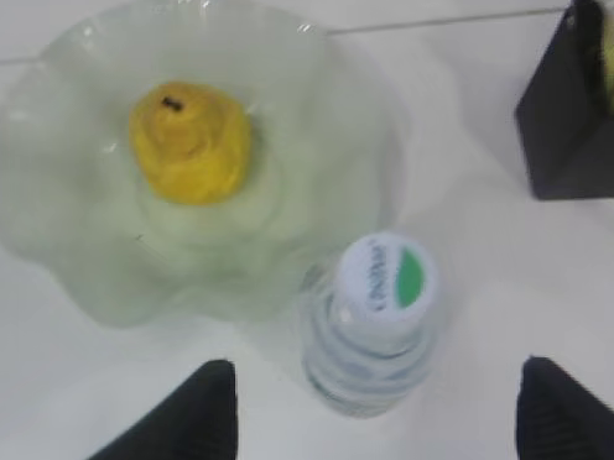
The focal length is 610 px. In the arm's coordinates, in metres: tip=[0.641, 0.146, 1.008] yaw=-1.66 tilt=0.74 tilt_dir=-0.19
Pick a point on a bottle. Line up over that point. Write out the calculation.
Bottle: at (368, 304)
Where the gripper would land: (331, 452)
Error right in the picture ≈ 0.003 m
Error up in the picture ≈ 0.036 m
Picture right, in the arm's axes = (cos(yaw), sin(yaw)) = (cos(-1.66), sin(-1.66)) = (-0.089, -0.996)
Picture up, in the arm's axes = (-sin(yaw), cos(yaw)) = (0.996, -0.089)
Move = error right × picture right + error up × picture up = 0.003 × (-0.089, -0.996) + 0.036 × (0.996, -0.089) = (0.036, -0.006) m
Target = tip + move = (0.641, 0.146) + (0.036, -0.006) = (0.677, 0.140) m
Distance to move = √(0.036² + (-0.006)²) = 0.036 m
Lined up before the move (within 0.02 m)? 0.036 ≥ 0.02, so no
